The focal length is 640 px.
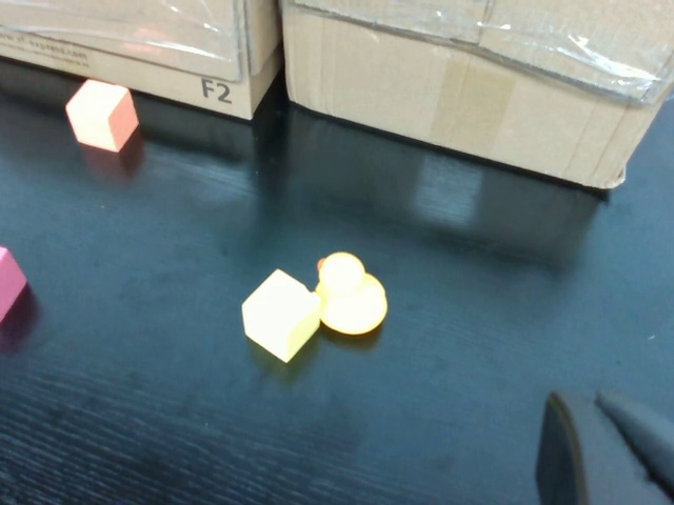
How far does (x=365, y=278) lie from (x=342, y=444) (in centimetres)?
10.7

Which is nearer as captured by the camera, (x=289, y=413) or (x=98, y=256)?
(x=289, y=413)

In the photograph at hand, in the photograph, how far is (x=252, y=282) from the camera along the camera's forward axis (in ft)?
1.459

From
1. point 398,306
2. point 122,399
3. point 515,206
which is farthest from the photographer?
point 515,206

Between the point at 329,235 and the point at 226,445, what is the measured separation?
17.1cm

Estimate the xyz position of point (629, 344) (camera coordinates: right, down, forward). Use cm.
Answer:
(19.7, 5.3, 43.3)

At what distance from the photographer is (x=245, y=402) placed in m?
0.394

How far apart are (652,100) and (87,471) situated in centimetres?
41.8

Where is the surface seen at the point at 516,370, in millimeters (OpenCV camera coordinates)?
(118, 68, 416)

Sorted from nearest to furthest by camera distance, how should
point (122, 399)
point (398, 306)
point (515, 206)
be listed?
1. point (122, 399)
2. point (398, 306)
3. point (515, 206)

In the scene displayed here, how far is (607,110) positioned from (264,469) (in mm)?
333

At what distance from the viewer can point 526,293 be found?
453 mm

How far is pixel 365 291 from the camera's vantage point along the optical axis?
41.3 centimetres

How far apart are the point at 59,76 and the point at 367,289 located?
0.342m

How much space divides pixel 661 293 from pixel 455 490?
21.7 cm

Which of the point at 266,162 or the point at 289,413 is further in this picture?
the point at 266,162

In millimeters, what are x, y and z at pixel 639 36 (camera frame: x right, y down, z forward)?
(187, -142, 395)

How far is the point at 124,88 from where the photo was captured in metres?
0.505

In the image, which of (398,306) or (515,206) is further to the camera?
(515,206)

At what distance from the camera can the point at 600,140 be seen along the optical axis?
0.472 meters

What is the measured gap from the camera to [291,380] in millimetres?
403

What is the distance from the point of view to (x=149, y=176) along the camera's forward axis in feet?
1.627

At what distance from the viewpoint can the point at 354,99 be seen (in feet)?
1.712
